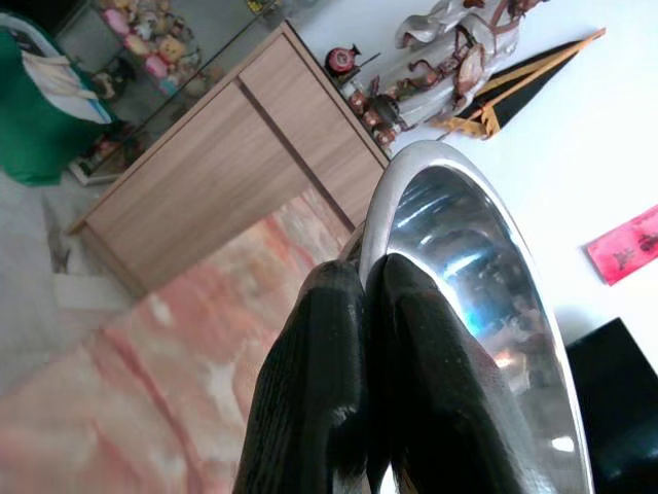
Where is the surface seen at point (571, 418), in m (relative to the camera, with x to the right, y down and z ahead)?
(0.112, 0.080, 0.194)

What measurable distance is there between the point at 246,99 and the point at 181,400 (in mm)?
931

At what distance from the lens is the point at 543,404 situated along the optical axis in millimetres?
198

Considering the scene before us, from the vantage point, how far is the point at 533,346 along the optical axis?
203 millimetres

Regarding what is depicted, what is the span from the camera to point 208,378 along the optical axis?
31.9cm

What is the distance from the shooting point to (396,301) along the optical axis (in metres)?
0.08

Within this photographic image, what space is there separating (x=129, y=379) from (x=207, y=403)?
0.194 feet

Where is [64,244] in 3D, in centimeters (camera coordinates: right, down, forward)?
(-79.4, -1.0, 122.9)

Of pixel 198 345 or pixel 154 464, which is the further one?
pixel 198 345

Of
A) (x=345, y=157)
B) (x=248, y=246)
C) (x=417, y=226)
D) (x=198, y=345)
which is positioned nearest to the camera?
(x=417, y=226)

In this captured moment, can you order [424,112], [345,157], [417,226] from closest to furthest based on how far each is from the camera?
[417,226] → [345,157] → [424,112]

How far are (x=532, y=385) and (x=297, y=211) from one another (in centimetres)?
57.0

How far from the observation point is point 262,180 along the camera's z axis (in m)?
1.12

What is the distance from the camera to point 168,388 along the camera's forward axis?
285 millimetres

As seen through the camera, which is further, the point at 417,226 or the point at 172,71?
the point at 172,71

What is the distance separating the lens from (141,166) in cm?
116.0

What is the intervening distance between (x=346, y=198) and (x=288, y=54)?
0.39 metres

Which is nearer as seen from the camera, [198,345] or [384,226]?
[384,226]

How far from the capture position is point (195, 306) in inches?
14.44

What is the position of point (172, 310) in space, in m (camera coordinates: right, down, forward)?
(-0.131, 0.051, 0.342)

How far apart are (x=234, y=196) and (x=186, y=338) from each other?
85.5cm

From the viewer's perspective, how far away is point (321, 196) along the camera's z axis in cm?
111.3

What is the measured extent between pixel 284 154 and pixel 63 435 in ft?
3.10
